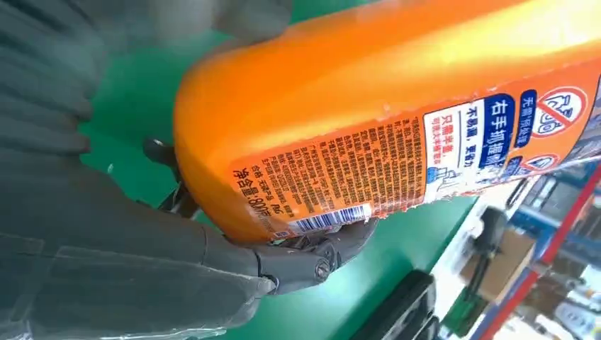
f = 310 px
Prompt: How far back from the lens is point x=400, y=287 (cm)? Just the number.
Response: 59.3

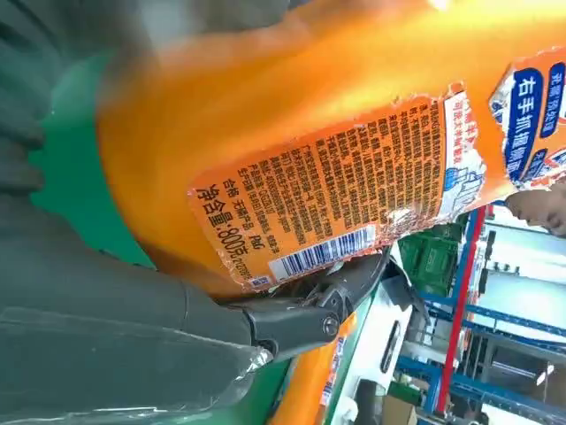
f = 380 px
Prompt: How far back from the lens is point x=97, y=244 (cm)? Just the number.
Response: 28.0

